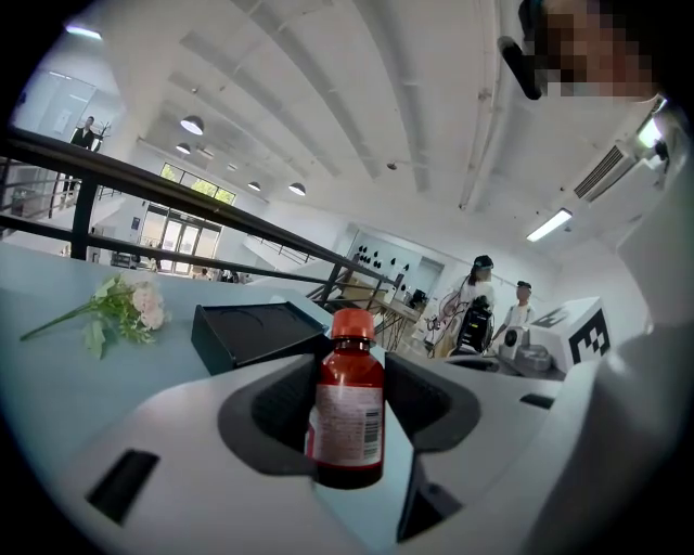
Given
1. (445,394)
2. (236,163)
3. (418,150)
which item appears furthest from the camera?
(236,163)

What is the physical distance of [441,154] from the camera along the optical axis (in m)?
2.465

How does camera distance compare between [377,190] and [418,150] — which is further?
[377,190]

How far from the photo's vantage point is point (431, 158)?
8.955 feet

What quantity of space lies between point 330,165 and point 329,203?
1233mm

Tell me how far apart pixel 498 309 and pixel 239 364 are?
15.424 feet

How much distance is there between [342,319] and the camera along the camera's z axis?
0.104 metres

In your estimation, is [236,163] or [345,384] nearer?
[345,384]

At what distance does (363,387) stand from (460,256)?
4.407m

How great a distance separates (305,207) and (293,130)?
2.729 meters

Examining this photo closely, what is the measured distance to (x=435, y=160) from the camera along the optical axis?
2.718 meters

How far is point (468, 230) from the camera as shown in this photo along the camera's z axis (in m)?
3.408

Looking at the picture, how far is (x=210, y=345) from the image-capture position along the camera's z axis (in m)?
0.195

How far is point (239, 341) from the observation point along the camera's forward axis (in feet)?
0.706

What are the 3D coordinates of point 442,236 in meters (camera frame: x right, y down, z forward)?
(2.377, -1.030, 3.704)

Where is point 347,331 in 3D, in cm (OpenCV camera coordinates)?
(0.0, 3.3, 9.9)

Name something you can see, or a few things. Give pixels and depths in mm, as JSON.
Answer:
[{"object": "box", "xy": [255, 332], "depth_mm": 261}, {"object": "bottle", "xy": [348, 403], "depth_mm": 75}]

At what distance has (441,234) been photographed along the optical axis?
3.712 metres
